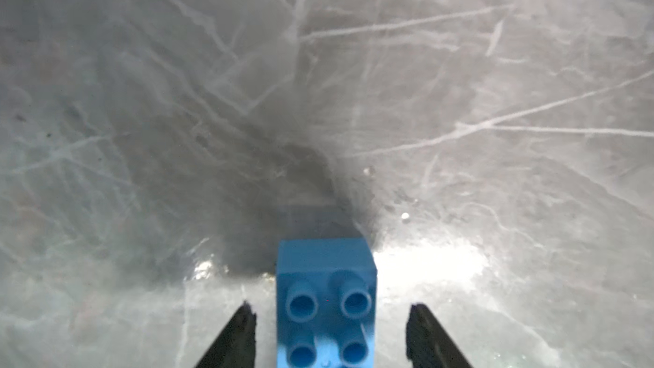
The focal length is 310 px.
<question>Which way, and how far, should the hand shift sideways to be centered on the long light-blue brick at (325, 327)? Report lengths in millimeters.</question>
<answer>Should be 4 millimetres to the left.</answer>
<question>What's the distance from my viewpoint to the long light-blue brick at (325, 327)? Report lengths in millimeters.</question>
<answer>I'd say 95 millimetres.</answer>
